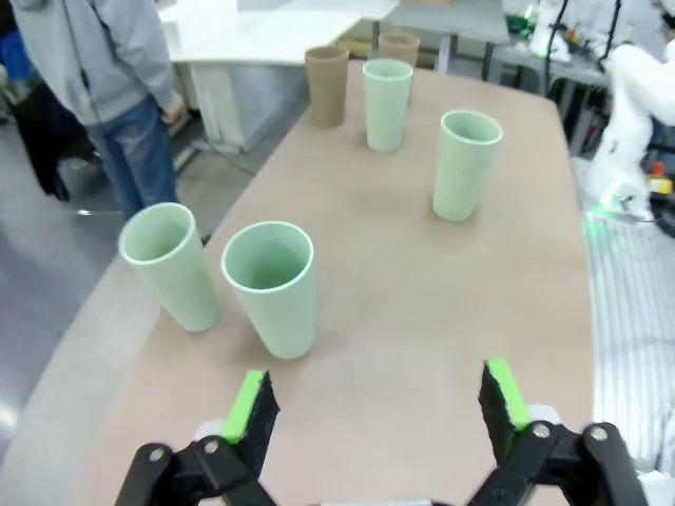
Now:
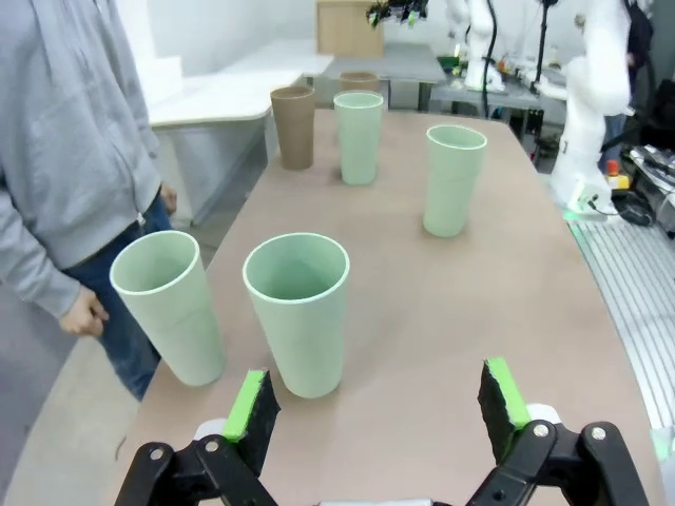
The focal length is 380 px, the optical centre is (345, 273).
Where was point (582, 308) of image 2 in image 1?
[566, 321]
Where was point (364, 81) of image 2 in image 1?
[404, 46]
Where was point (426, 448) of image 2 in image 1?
[369, 423]
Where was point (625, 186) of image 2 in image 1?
[666, 191]
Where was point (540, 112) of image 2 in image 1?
[602, 90]
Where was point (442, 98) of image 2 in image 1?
[504, 59]
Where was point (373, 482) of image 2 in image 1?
[317, 441]
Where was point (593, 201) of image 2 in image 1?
[626, 202]
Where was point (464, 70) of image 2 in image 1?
[531, 33]
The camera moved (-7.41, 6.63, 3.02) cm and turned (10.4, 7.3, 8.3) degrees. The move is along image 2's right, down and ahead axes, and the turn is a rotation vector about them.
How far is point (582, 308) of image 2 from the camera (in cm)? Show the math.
Same point in image 1: (566, 321)
Lens distortion: too large to triangulate
Estimated depth ≈ 47.9 cm
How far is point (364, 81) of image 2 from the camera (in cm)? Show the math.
Same point in image 1: (404, 46)
Lens distortion: too large to triangulate
Estimated depth ≈ 76.0 cm
